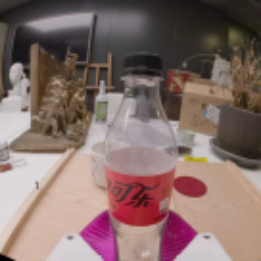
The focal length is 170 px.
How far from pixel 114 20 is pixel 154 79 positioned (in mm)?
2681

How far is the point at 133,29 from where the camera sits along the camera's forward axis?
2.226 m

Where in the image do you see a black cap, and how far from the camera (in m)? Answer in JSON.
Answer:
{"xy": [144, 68], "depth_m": 0.094}

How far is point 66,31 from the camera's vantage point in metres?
2.095

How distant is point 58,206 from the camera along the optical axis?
281 millimetres

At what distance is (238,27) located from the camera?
228.6cm

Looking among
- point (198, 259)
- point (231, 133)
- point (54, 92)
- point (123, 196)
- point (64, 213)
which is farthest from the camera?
point (54, 92)

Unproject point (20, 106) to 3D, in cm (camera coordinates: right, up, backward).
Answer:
(-124.2, 29.6, -157.1)

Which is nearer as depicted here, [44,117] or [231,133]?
[231,133]

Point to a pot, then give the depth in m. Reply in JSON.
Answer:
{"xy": [242, 129], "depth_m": 0.492}

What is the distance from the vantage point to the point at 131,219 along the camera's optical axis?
99 millimetres

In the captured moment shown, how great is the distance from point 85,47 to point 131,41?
26.96 inches

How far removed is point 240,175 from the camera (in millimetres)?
421

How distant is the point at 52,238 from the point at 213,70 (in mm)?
2458

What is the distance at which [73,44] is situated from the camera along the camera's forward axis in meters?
2.171

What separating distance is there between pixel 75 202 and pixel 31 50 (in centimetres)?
57.7

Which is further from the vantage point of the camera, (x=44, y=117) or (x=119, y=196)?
(x=44, y=117)

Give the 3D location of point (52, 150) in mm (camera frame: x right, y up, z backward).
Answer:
(-256, -61, -507)

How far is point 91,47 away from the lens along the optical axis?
87.35 inches
